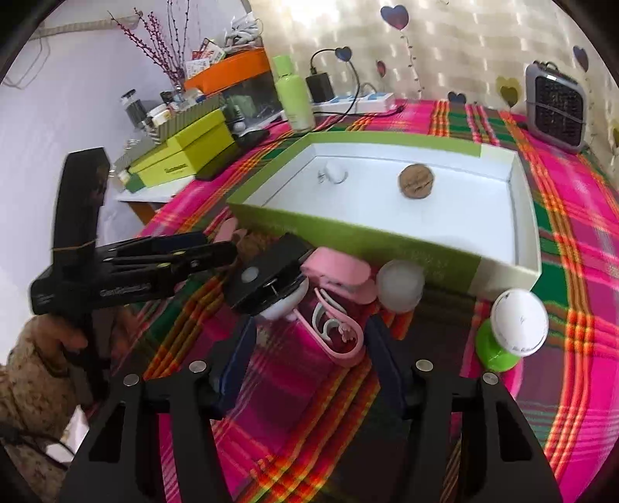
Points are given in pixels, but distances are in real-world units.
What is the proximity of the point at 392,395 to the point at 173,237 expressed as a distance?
224 mm

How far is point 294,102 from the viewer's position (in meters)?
0.343

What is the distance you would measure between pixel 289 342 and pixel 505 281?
0.433 feet

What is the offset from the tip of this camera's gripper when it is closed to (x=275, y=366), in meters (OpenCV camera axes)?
(-0.020, 0.026, 0.001)

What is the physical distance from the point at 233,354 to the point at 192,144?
18.49 inches

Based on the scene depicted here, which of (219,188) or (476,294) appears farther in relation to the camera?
(219,188)

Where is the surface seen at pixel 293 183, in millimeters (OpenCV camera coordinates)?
(-16, -87, 260)

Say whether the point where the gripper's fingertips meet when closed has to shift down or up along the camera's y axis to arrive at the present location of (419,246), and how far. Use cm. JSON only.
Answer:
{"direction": "up", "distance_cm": 4.4}

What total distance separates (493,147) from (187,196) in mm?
429

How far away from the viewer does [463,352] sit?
100mm

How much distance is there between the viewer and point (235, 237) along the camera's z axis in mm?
193

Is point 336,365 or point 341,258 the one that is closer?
point 336,365

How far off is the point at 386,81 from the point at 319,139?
0.356m

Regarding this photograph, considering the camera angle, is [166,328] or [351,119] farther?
[351,119]

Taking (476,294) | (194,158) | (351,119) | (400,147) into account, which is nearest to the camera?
(476,294)

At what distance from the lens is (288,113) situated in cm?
36.3

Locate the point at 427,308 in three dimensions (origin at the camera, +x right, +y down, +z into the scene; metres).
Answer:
(0.069, 0.029, 0.124)

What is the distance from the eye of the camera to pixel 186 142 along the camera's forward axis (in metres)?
0.389

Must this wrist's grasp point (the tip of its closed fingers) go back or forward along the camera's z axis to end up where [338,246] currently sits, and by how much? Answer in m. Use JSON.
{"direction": "forward", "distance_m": 0.031}

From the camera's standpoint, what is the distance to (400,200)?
0.624 ft

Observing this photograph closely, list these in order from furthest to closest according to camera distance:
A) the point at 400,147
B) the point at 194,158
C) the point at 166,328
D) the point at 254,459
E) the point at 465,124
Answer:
1. the point at 194,158
2. the point at 465,124
3. the point at 400,147
4. the point at 166,328
5. the point at 254,459

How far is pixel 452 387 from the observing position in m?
0.061

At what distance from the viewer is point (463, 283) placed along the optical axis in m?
0.117

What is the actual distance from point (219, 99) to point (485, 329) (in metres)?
0.644

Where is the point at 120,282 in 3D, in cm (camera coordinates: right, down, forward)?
(-10.7, 1.3, 10.5)

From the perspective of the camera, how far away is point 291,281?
153mm

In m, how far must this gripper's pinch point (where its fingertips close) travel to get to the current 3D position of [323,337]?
0.010
